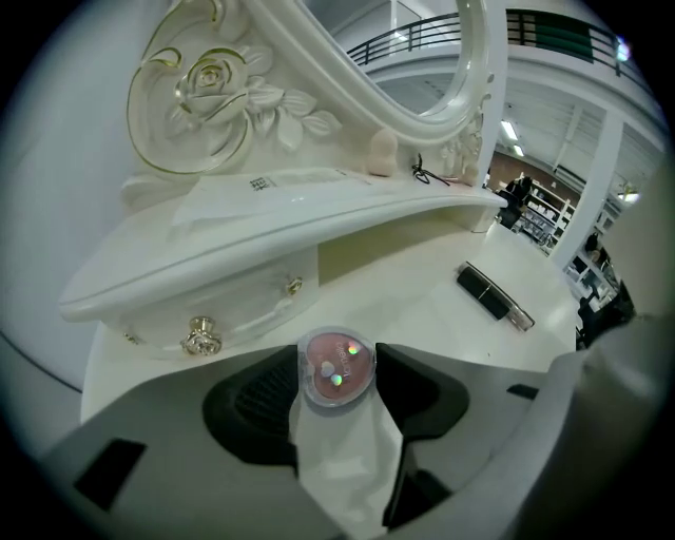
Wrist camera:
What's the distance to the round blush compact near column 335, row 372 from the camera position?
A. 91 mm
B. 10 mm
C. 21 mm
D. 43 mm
A
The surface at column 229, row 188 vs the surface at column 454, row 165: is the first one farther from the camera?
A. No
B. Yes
A
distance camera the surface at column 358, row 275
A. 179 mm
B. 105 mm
A
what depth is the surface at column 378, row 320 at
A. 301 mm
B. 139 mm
B
